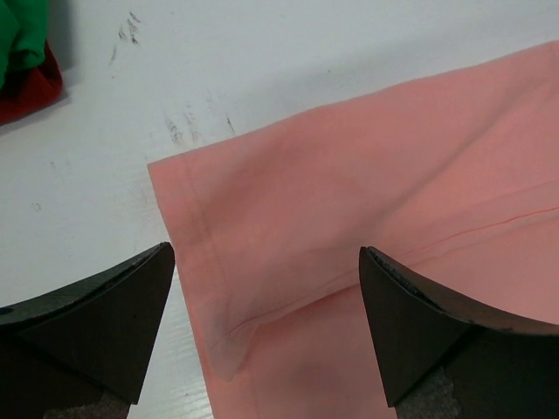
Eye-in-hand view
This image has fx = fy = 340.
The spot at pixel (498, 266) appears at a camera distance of 22.3 cm.
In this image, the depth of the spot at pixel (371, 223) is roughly 22.5 cm.
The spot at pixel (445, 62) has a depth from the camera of 24.5 cm.
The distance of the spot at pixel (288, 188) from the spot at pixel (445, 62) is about 14.7 cm.
